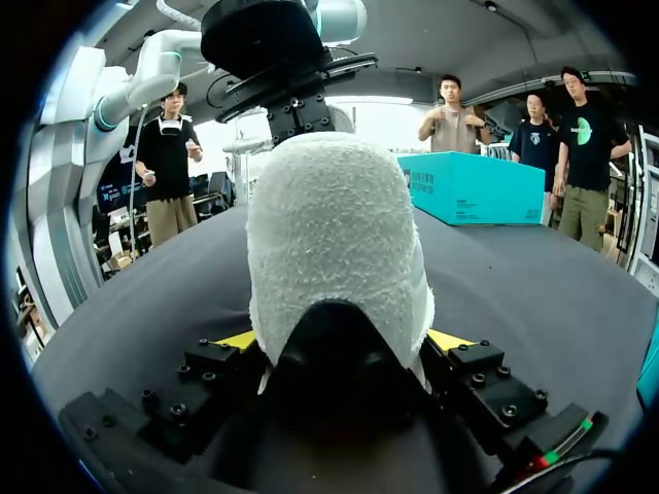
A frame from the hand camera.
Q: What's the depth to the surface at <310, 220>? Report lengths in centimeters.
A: 6.5
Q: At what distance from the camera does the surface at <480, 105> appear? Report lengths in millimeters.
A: 3257
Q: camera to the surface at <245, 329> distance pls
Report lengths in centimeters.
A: 14.7
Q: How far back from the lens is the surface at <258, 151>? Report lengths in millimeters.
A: 1772
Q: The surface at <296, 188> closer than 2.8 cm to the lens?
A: nope
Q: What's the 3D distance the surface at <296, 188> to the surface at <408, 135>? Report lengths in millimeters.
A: 4662
